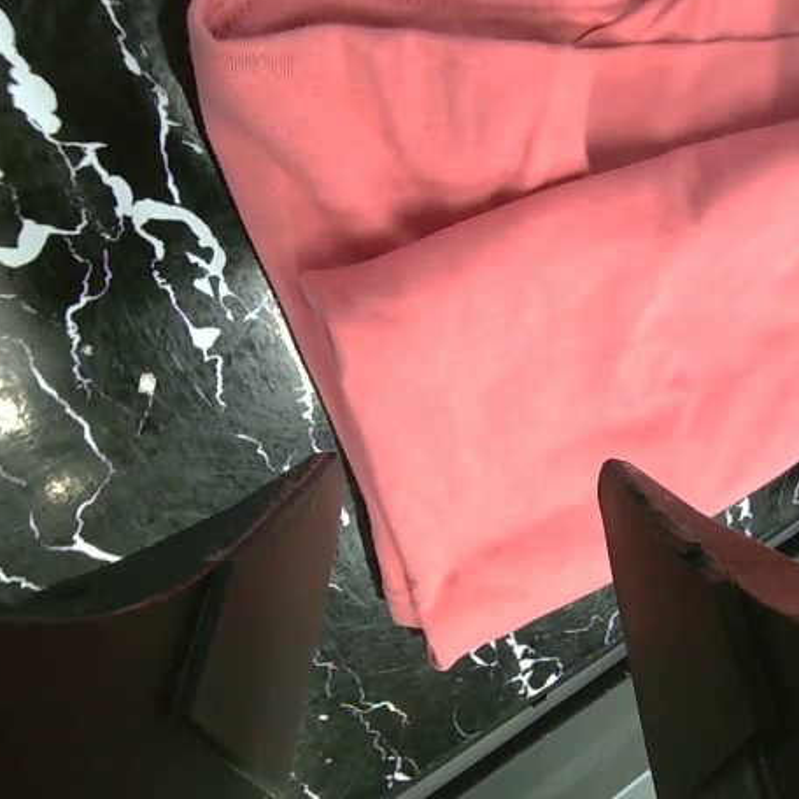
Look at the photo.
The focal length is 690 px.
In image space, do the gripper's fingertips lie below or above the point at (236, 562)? above
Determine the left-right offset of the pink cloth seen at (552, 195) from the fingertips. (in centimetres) 2.4 cm right
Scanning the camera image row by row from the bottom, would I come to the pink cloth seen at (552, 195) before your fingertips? no
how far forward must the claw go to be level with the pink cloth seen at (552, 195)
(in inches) 3.8 in
